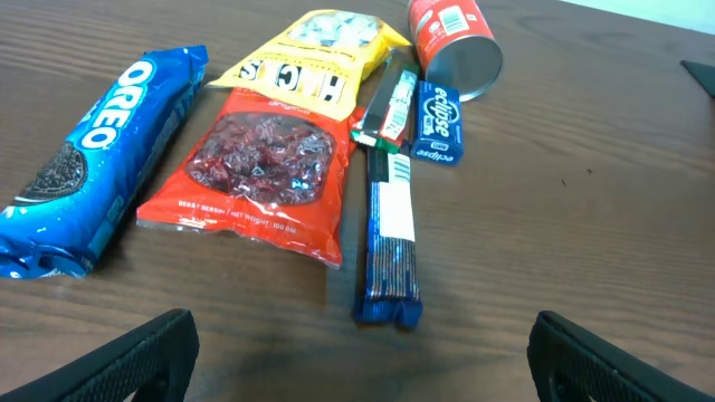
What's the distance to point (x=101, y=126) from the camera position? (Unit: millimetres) 200 millimetres.
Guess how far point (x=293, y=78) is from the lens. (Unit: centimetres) 27.1 centimetres.
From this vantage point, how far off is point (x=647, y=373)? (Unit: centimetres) 6.3 centimetres.
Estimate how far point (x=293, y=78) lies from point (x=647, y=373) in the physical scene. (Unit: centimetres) 26.2 centimetres.
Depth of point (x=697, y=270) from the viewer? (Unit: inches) 11.0 inches.
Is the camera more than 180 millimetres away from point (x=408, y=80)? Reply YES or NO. YES.
